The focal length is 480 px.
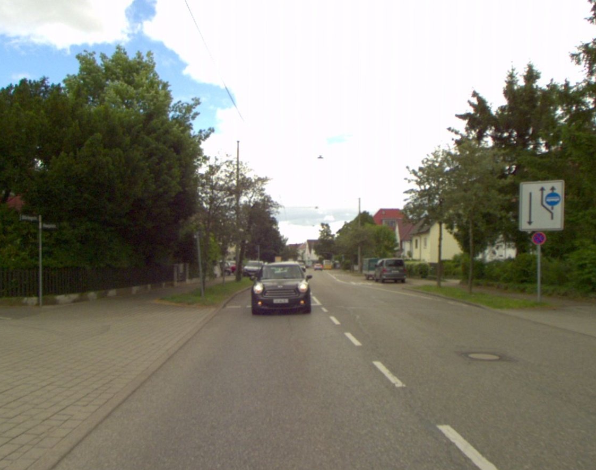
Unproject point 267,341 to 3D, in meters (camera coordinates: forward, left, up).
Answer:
(10.12, 0.70, -2.29)

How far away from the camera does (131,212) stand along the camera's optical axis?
54.5ft

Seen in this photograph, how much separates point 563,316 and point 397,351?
791 cm

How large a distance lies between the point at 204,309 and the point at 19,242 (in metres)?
5.99

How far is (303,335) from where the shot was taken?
33.7 ft

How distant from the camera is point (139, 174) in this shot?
16.0 m

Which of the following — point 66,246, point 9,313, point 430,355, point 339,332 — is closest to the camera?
point 430,355

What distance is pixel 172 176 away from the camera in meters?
17.4

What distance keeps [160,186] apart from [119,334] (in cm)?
749

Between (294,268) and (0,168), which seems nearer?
(0,168)

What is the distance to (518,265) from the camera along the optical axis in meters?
23.6

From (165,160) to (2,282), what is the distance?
22.7ft

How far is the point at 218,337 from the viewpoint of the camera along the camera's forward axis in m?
10.7

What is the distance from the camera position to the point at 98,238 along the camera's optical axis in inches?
624

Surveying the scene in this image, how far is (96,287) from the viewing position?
54.3ft

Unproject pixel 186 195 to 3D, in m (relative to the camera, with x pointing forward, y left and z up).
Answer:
(19.76, 4.71, 1.58)

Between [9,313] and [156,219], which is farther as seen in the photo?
[156,219]

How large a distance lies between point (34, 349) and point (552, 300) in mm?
17195

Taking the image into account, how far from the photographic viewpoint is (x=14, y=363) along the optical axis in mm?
7566

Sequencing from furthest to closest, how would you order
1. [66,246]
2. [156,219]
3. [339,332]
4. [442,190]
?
[442,190] > [156,219] > [66,246] > [339,332]

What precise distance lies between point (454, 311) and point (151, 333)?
9.12m

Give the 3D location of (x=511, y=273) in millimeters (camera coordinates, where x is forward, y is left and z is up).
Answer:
(25025, -10631, -2039)
